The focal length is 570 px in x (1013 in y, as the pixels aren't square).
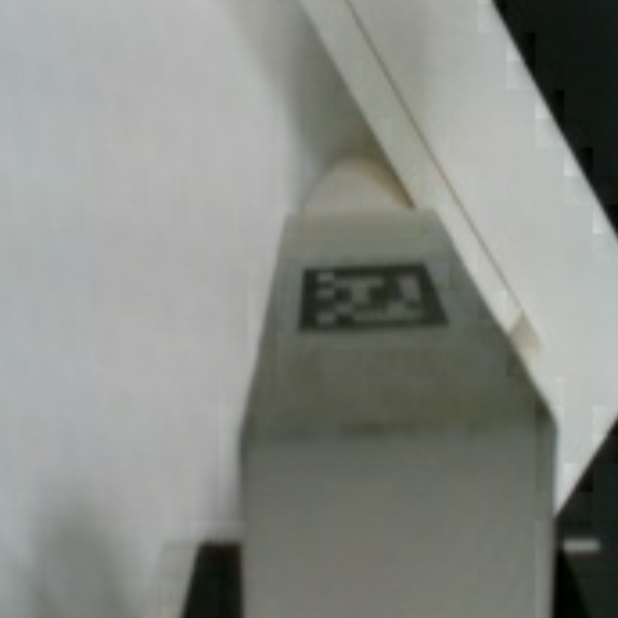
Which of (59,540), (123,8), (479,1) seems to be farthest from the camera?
(59,540)

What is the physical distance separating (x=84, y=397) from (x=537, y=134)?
12.5cm

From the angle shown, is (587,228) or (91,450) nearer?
(587,228)

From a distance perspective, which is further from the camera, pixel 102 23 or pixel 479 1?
pixel 102 23

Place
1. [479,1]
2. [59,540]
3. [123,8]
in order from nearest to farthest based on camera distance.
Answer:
[479,1]
[123,8]
[59,540]

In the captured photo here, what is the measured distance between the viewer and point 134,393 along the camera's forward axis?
16.3cm

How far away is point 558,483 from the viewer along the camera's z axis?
13.2 cm

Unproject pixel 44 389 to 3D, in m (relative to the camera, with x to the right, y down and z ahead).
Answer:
(-0.074, 0.013, 0.164)

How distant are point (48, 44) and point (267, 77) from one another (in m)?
0.06

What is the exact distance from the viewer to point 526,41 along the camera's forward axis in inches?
5.57

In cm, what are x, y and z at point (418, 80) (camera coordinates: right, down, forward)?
(2.3, -2.7, 11.9)

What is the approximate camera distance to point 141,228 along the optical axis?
0.507 ft

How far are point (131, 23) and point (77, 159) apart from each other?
1.00 inches

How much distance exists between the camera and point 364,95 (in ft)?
0.40

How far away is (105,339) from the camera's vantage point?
0.16 meters

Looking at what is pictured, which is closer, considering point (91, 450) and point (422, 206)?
point (422, 206)

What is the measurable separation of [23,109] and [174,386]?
0.183ft

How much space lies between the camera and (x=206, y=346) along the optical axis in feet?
0.52

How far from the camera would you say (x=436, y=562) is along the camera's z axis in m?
0.06

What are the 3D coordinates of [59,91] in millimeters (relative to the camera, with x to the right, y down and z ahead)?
(-64, -32, 150)

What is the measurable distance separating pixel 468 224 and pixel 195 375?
0.08 meters

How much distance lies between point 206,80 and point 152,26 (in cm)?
1.5

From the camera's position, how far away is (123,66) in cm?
14.8
